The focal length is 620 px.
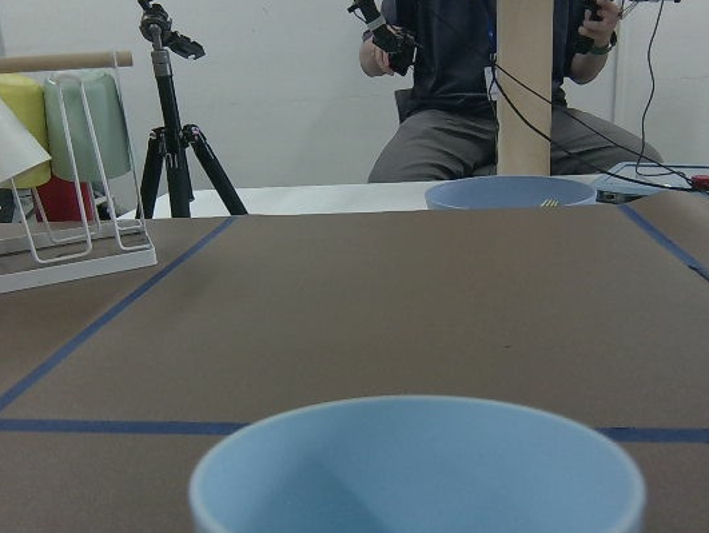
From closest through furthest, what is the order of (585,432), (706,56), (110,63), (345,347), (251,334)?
(585,432) < (345,347) < (251,334) < (110,63) < (706,56)

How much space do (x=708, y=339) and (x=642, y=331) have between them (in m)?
0.03

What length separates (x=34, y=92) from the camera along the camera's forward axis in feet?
1.68

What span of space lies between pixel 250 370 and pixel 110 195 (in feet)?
0.93

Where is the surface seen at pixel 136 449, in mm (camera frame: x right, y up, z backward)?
(-95, -80, -275)

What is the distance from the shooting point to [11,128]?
0.47 meters

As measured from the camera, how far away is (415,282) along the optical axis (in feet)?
1.47

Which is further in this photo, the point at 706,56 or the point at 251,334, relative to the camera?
the point at 706,56

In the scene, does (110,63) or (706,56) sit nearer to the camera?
(110,63)

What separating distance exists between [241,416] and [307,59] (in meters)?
2.27

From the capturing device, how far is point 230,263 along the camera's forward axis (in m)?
0.52

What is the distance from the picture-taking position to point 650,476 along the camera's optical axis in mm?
235

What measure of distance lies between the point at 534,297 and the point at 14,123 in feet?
1.32

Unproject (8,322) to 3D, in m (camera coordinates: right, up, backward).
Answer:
(-0.235, -0.038, -0.425)

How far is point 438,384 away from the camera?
0.31m

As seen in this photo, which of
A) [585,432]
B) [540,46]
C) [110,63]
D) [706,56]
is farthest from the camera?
[706,56]

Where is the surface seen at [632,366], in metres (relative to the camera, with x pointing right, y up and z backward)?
(0.140, -0.051, -0.314)

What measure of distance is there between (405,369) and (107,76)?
37.7cm

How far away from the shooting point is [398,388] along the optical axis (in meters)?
0.31

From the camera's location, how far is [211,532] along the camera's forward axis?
0.14 metres

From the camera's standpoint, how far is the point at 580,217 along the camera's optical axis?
22.98 inches

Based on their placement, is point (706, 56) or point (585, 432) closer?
point (585, 432)

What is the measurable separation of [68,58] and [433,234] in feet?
1.12
